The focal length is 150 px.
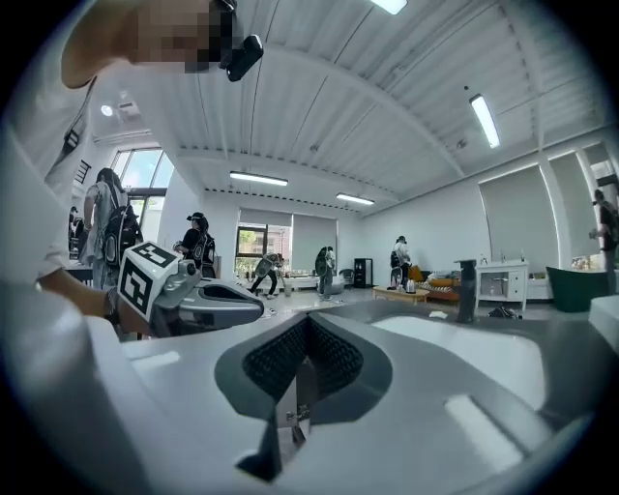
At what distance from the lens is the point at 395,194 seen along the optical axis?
3.795m

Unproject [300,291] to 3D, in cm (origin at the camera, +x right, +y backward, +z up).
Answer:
(-28.7, -429.6, -149.5)

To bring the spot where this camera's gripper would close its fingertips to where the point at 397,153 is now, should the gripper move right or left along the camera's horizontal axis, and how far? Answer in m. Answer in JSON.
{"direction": "right", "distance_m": 1.653}

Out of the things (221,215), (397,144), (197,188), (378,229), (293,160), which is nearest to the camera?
(397,144)

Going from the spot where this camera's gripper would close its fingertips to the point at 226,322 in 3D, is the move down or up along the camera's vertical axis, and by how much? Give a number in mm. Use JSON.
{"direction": "down", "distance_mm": 46}

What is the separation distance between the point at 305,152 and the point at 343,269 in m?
4.027

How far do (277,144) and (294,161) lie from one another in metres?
0.571

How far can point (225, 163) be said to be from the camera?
2.365 metres

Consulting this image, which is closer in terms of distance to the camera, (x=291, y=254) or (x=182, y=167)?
(x=182, y=167)

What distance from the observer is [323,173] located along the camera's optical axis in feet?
9.822

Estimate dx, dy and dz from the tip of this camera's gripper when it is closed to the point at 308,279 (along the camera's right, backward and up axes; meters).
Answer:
(-0.050, -4.609, -1.186)

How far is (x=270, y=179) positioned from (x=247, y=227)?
85.06 inches

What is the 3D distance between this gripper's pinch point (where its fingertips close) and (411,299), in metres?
2.377

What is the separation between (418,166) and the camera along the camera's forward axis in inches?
98.59

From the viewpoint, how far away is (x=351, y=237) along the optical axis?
5386mm

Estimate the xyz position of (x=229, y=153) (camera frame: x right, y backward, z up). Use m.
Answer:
(-1.507, -2.306, 1.679)

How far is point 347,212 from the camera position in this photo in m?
5.383

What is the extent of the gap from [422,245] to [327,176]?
3.073m

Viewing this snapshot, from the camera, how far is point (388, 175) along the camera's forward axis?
9.798 feet

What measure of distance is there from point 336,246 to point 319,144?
3636mm

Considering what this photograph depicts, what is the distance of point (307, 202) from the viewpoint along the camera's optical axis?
4.886m

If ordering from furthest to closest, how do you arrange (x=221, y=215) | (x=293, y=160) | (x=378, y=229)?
1. (x=378, y=229)
2. (x=221, y=215)
3. (x=293, y=160)

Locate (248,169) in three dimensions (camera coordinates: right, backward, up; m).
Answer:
(-1.384, -2.948, 1.631)

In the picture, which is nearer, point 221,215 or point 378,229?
point 221,215

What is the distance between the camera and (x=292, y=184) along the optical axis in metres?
3.702

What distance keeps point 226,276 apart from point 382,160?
16.259ft
